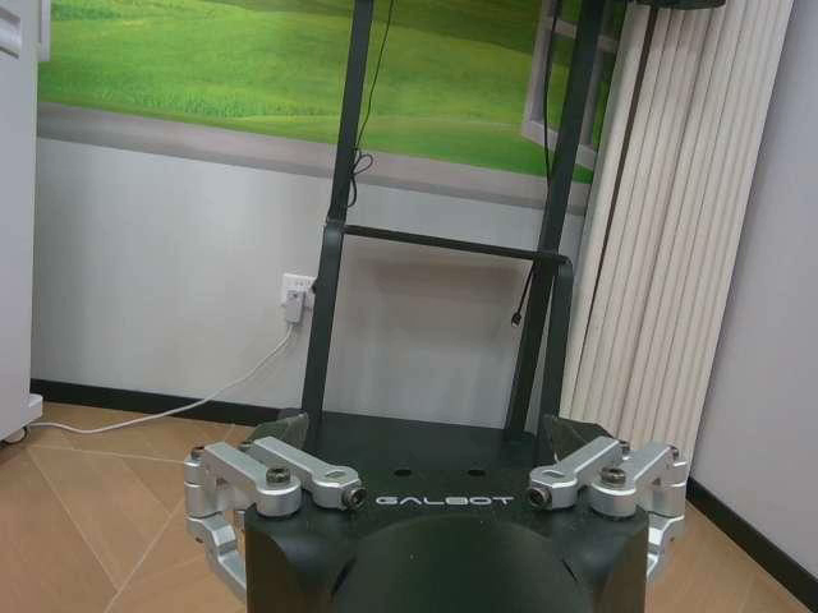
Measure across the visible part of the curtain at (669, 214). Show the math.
Actual size ≈ 35.5 cm
Edges: (598, 199), (740, 230)
Size in pixels = √((740 − 598)² + (230 − 199)²) = 145 px
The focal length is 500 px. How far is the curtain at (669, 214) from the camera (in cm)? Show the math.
Depth = focal length × actual size / size in pixels = 500 × 35.5 / 145 = 122.4 cm
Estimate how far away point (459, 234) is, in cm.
131.0
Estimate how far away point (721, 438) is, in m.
1.23
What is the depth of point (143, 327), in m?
1.32
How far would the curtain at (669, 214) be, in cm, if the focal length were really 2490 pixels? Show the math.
Depth = focal length × actual size / size in pixels = 2490 × 35.5 / 145 = 609.6 cm
